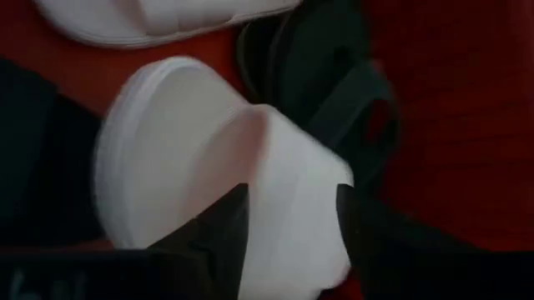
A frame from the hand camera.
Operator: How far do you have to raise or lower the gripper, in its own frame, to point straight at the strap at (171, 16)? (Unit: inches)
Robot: Up: 3.3 in
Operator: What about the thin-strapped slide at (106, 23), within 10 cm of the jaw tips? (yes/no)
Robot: No
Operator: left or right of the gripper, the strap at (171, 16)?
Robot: Left
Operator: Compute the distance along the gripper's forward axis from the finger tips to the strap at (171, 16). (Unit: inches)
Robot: 5.4 in
